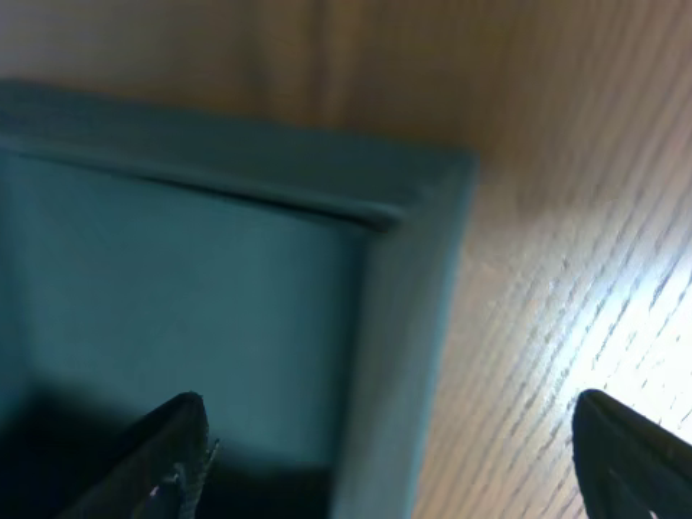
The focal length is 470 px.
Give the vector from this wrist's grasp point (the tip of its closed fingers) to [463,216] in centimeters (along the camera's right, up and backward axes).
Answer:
(2.8, 4.7, -4.6)

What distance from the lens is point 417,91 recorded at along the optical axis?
136 millimetres

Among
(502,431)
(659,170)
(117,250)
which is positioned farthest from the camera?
(117,250)

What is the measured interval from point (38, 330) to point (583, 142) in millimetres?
256

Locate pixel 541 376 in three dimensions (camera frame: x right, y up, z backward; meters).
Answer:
(0.064, -0.038, -0.148)

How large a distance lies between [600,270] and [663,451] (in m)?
0.078

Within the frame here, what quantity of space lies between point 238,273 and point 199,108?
61 mm

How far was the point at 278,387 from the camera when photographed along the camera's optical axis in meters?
0.194

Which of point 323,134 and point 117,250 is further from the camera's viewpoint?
point 117,250

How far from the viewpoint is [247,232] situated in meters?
0.175

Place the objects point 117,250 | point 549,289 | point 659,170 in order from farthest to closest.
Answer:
point 117,250, point 549,289, point 659,170

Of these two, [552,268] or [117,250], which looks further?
[117,250]

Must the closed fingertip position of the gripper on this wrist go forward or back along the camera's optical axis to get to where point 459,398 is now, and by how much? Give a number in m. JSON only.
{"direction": "forward", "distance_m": 0.068}

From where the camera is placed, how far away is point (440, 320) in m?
0.154

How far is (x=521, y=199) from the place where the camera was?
0.134m

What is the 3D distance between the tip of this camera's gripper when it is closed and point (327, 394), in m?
0.095

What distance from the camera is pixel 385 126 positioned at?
14.3cm

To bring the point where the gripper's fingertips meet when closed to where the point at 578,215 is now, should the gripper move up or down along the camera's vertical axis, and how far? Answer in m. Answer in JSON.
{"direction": "up", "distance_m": 0.047}

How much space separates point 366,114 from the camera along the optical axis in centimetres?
14.4

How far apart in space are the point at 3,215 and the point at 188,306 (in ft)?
0.316

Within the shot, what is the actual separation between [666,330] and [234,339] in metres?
0.154

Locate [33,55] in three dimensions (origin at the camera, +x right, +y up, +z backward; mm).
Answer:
(-120, 79, -189)

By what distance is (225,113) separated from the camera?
0.163m

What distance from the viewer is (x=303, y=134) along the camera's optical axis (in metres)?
0.149

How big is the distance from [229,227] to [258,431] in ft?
0.303

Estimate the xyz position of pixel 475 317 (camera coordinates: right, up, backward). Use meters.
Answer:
(0.043, -0.019, -0.151)

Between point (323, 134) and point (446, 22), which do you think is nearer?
point (446, 22)
